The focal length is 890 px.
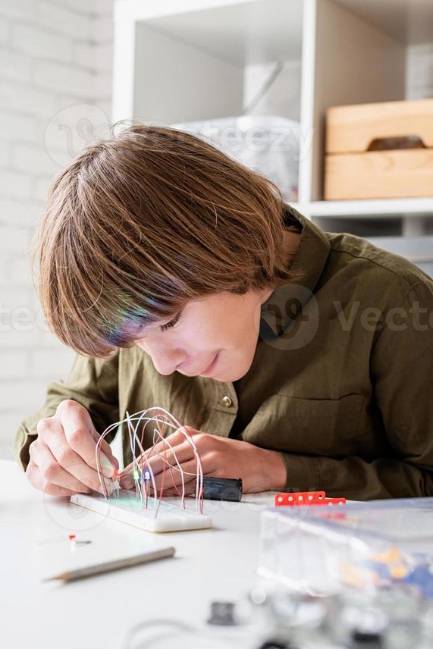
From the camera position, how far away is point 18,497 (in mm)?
981

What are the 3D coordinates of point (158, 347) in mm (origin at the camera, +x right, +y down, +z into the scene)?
(-61, 25, 946)

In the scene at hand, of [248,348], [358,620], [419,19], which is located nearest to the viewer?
[358,620]

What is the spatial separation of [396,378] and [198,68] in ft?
4.27

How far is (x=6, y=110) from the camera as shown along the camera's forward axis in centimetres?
251

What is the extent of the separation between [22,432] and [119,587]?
1.98ft

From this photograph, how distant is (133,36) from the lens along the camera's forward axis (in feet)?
6.68

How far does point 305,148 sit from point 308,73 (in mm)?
149

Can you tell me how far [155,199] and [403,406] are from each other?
43cm

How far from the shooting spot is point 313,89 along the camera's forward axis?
1.78 metres

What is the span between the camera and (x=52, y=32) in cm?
262

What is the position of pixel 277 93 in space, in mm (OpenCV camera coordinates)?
(158, -593, 2285)

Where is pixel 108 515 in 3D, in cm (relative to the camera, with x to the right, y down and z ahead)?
(-11, 19, 88)

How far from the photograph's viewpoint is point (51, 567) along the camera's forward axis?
685mm

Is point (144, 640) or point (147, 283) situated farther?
point (147, 283)

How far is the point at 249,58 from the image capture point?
2.25 meters

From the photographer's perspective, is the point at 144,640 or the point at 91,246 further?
the point at 91,246

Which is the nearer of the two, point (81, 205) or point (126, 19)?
point (81, 205)

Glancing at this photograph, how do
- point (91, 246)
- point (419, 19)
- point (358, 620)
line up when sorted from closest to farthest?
point (358, 620) → point (91, 246) → point (419, 19)

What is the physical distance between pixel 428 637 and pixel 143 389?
83 centimetres

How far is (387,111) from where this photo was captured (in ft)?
5.64

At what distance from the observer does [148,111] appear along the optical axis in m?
2.06

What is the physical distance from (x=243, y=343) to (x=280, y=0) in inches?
41.8
